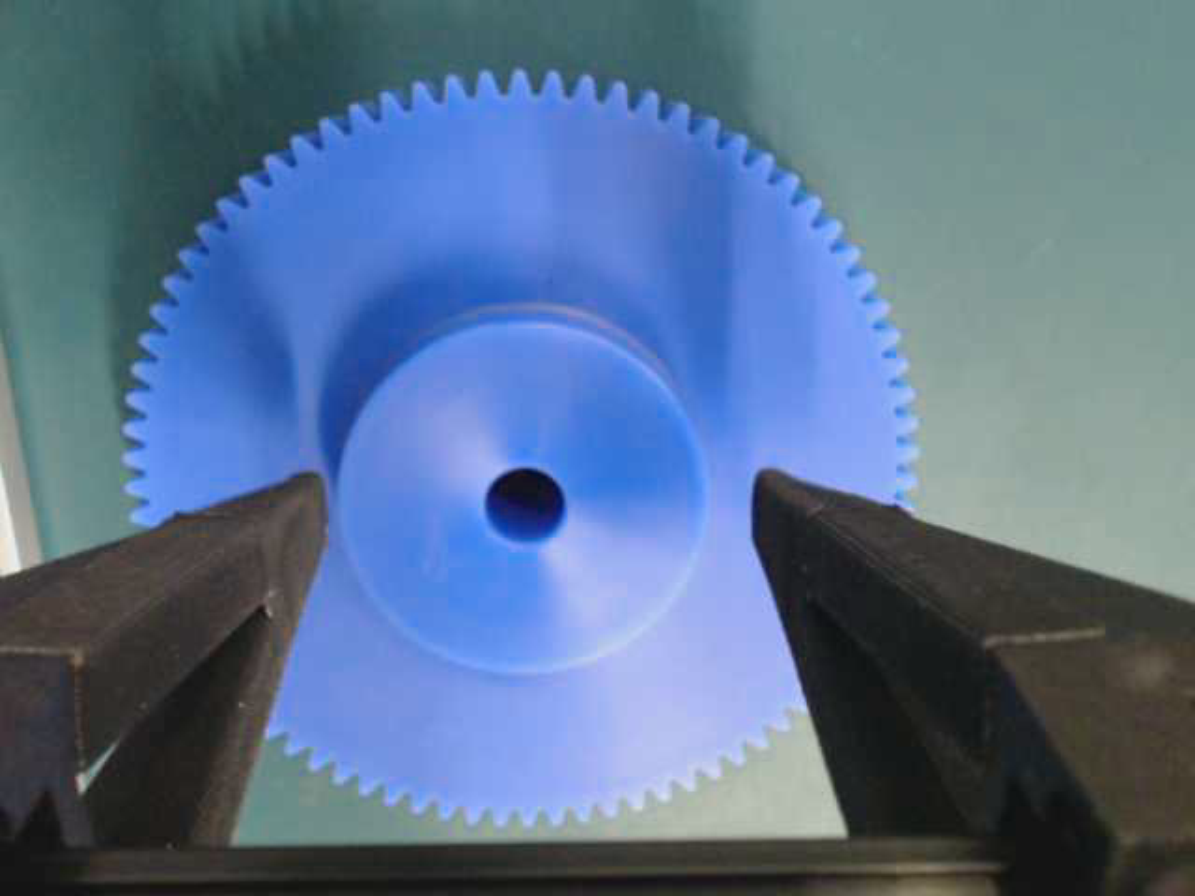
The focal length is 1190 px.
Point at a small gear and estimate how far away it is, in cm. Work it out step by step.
Location: (525, 506)
Edges: (323, 119), (739, 760)
Apparent size = sqrt((739 - 323)^2 + (760 - 119)^2) = 764 px
Actual size ≈ 12.1 cm
Distance = focal length * actual size / apparent size = 1190 * 12.1 / 764 = 18.8 cm
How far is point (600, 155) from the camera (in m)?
0.171
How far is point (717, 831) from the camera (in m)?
0.225
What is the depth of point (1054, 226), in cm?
19.3
